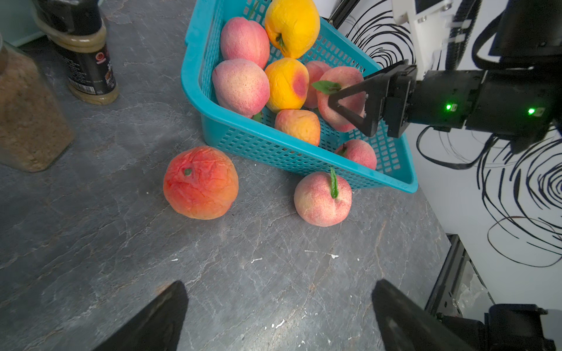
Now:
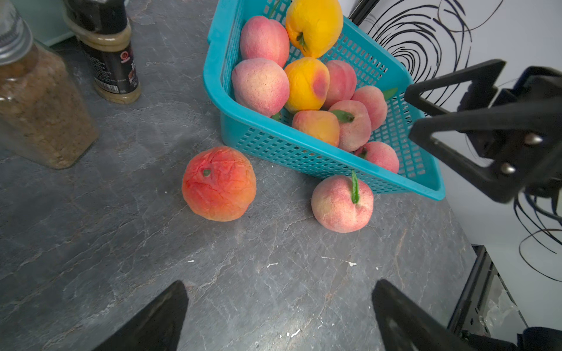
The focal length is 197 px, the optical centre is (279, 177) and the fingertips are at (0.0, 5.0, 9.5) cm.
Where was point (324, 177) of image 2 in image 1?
[305, 173]
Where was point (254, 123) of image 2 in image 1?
[234, 123]
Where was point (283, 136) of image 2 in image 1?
[263, 136]
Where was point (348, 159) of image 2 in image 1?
[327, 157]
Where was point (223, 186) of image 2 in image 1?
[204, 185]
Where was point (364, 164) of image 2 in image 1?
[342, 161]
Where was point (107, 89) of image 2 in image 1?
[83, 90]
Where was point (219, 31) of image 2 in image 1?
[196, 33]
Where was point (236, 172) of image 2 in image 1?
[217, 171]
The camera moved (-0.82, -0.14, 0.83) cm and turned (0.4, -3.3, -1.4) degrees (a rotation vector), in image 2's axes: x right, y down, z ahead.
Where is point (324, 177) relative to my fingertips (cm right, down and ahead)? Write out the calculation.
In image 1: (305, 173)
Lens distortion: small
Corrected for the turn = (305, 173) rotated by (-0.4, 3.3, 1.4) degrees = (317, 175)
Parallax in x = 317 − 324 = -7 px, too small to triangulate
Depth by eye ≈ 30.1 cm
Right of the camera = (x − centre x) × depth ÷ focal length = (324 − 279) × 30.1 ÷ 197 = 6.9 cm
Down from the camera = (y − centre y) × depth ÷ focal length = (177 − 177) × 30.1 ÷ 197 = 0.0 cm
Offset = (right, down, depth) − fingertips = (6.9, 0.0, 30.1) − (0.0, 5.0, 9.5) = (6.9, -5.0, 20.6) cm
Between the fingers? no
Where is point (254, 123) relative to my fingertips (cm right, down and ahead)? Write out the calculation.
In image 1: (234, 123)
Lens distortion: small
Corrected for the turn = (234, 123) rotated by (-0.4, 3.3, 1.4) degrees = (247, 124)
Parallax in x = 247 − 254 = -7 px, too small to triangulate
Depth by eye ≈ 15.9 cm
Right of the camera ≈ -2.0 cm
Down from the camera ≈ -4.1 cm
Offset = (right, down, depth) − fingertips = (-2.0, -4.1, 15.9) − (0.0, 5.0, 9.5) = (-2.0, -9.1, 6.4) cm
Between the fingers? no
